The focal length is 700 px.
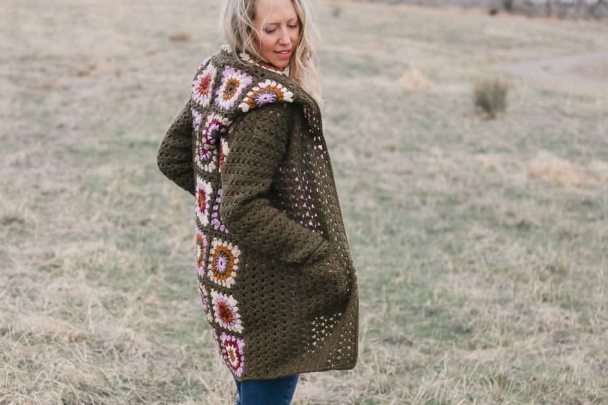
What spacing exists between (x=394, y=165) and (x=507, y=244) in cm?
274

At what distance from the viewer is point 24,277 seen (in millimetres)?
4228

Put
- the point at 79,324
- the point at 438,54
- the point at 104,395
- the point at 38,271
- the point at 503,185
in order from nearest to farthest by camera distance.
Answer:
the point at 104,395
the point at 79,324
the point at 38,271
the point at 503,185
the point at 438,54

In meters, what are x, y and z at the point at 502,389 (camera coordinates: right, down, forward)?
(0.90, 0.84, 3.24)

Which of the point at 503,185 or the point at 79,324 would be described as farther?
the point at 503,185

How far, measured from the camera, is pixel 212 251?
1.88 meters

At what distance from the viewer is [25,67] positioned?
12.8m

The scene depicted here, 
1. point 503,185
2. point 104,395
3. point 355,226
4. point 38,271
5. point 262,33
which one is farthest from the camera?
point 503,185

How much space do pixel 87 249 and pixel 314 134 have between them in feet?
10.9

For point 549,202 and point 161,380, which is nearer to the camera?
point 161,380

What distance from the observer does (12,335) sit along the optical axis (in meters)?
3.34

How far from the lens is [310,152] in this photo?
180 cm

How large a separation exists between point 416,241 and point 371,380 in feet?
8.25

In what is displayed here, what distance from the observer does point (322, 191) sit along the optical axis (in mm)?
1821

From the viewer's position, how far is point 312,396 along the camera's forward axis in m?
3.19

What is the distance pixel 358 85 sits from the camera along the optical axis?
46.1 feet

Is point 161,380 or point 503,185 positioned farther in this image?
point 503,185

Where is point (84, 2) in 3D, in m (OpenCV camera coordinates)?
(-9.24, -8.43, 29.18)

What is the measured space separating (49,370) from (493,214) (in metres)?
4.57

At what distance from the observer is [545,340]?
396cm

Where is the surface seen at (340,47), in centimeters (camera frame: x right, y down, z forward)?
(107, -460, 2078)

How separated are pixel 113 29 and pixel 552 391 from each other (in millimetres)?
19458

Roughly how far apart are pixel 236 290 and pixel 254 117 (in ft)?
1.52
